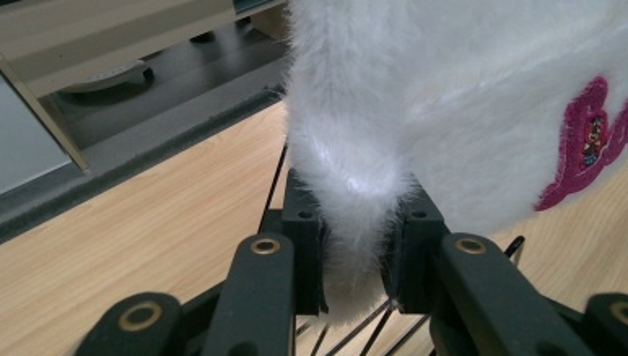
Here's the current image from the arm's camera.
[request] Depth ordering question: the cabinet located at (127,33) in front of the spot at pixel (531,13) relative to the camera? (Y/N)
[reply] N.
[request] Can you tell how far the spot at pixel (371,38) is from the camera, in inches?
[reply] 2.9 inches.
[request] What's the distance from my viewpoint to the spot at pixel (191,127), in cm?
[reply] 147.1 centimeters.
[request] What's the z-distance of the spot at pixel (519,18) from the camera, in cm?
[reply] 10.4 centimeters.
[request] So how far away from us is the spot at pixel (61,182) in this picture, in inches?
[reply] 50.1 inches.
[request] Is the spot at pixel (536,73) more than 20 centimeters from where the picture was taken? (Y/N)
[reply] N.
